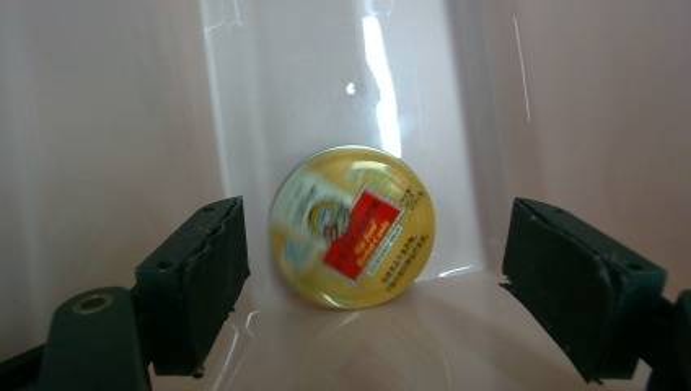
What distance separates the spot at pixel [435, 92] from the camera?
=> 7.1 inches
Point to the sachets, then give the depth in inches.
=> no sachets in this image
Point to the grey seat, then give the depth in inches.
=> not in this picture
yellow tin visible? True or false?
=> true
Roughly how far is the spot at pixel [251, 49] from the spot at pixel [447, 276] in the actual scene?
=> 6.0 inches
